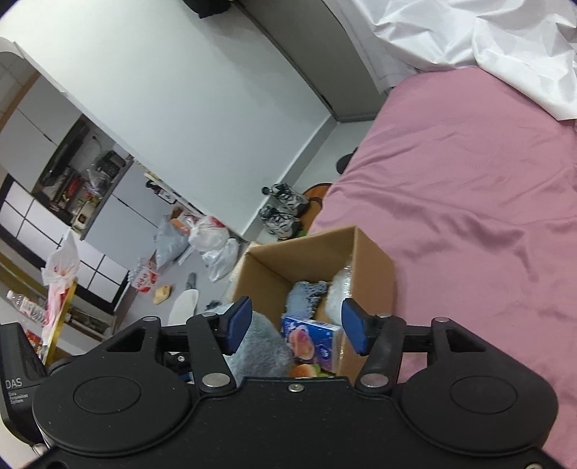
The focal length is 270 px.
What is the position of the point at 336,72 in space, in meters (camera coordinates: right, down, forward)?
(0.211, -0.851, 1.191)

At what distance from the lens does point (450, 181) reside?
29.2 cm

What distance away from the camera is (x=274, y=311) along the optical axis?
0.335m

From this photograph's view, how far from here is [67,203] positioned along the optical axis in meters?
1.916

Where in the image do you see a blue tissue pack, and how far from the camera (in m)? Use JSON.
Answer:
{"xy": [312, 341], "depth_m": 0.265}

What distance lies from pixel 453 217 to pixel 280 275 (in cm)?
22.5

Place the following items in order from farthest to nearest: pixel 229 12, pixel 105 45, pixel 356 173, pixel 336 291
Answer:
pixel 229 12
pixel 105 45
pixel 356 173
pixel 336 291

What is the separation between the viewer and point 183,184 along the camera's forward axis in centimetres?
117.0

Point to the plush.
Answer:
(261, 343)

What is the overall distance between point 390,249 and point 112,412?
12.10 inches

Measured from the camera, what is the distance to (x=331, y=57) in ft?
3.628

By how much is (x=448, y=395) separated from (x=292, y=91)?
1552 millimetres

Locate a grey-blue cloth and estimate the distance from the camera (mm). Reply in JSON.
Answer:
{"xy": [307, 294], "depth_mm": 321}

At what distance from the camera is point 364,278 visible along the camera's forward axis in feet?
0.709

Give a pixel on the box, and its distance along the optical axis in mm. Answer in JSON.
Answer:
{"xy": [375, 260], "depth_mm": 238}

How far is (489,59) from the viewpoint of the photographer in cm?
30.5

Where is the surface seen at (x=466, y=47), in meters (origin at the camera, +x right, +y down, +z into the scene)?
(0.337, -0.375, 0.349)

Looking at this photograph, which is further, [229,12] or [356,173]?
[229,12]

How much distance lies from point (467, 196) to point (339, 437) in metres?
0.305

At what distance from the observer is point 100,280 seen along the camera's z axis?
7.515ft

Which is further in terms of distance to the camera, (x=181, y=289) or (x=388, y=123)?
(x=181, y=289)
